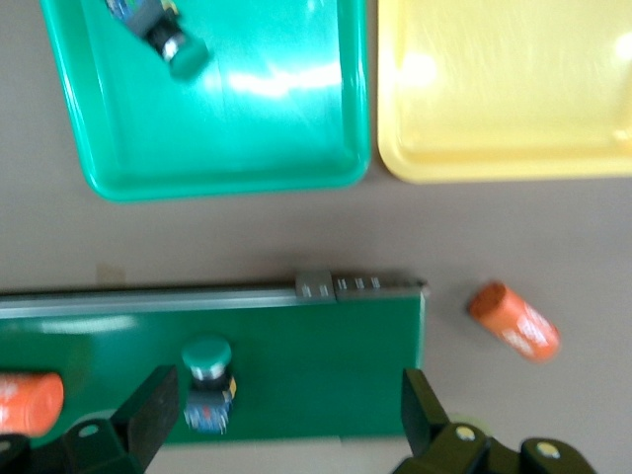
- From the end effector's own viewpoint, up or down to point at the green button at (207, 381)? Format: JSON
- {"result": "down"}
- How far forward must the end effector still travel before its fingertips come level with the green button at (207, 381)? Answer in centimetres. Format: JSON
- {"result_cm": 15.8}
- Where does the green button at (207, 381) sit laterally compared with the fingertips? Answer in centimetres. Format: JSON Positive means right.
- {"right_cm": -8.3}
